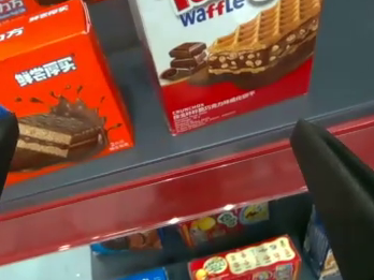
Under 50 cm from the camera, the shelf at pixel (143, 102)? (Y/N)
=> Y.
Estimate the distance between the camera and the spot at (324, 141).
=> 11.9 cm.
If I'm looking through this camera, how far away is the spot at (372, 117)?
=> 23.7 cm.
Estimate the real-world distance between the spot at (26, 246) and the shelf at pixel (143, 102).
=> 14.0 cm.
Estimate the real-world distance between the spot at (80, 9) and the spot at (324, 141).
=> 14.5 cm.
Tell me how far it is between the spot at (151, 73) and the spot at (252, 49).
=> 6.2 cm.
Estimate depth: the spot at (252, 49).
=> 21.2 cm.
